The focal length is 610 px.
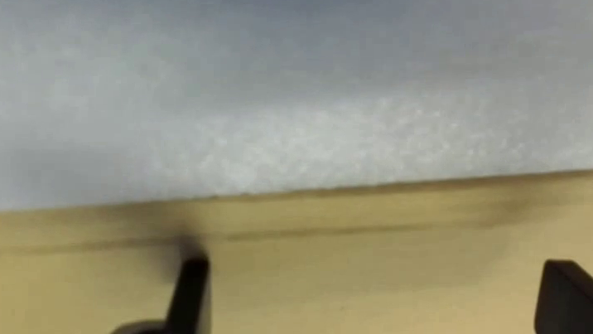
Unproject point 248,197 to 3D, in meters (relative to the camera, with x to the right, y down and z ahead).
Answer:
(-0.011, 0.007, 0.136)

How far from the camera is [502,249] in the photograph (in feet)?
0.56

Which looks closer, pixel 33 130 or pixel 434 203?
pixel 33 130

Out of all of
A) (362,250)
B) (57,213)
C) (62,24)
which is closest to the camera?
(62,24)

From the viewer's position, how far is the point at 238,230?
144 mm

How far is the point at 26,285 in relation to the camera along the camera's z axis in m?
0.14

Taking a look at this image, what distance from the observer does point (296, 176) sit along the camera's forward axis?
5.20 inches

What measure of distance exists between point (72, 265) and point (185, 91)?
0.06 metres

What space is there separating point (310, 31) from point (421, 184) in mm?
55

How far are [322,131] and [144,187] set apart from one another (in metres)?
0.04

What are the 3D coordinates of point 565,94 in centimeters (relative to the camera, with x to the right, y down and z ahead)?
(5.3, -1.4, 12.7)

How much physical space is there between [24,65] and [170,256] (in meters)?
0.06

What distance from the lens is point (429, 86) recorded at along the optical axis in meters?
0.12

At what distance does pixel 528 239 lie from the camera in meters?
0.17

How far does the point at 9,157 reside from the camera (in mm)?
112

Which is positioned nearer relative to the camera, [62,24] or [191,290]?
[62,24]

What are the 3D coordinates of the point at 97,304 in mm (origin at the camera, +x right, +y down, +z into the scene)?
(-53, 36, 156)

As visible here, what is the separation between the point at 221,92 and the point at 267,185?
1.19 inches

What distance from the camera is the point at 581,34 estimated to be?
11.4cm

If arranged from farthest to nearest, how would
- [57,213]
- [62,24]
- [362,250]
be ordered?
[362,250], [57,213], [62,24]

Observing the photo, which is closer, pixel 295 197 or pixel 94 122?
pixel 94 122

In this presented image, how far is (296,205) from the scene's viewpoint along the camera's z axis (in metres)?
0.14

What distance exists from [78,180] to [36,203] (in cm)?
1.2
